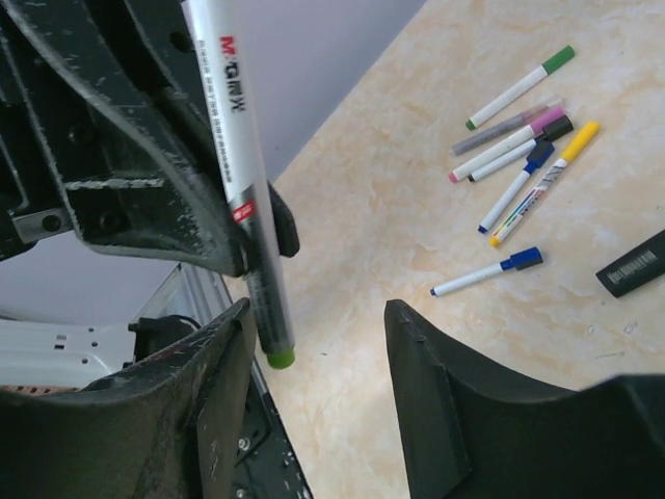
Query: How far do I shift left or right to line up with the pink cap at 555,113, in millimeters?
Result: 220 millimeters right
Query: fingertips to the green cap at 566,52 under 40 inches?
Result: yes
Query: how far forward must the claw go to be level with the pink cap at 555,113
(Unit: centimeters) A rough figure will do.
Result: ~27 centimeters
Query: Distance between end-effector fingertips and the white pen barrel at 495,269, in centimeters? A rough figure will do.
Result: ~27 centimeters
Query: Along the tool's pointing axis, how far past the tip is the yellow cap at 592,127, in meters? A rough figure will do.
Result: ~0.24 meters
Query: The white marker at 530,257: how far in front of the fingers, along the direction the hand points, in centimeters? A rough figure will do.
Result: ~14 centimeters
